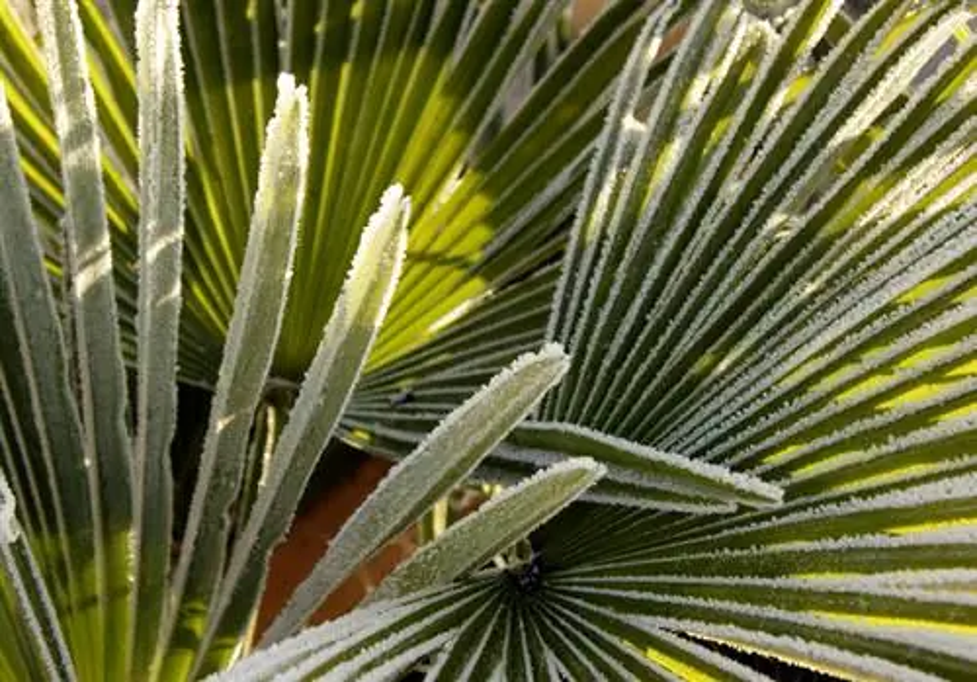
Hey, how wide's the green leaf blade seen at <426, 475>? 0.8 in
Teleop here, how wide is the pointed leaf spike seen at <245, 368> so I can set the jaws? 0.8 in
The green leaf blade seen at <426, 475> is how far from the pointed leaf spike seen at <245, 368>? 3.8 in
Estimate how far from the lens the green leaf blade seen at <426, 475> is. 31.4 in
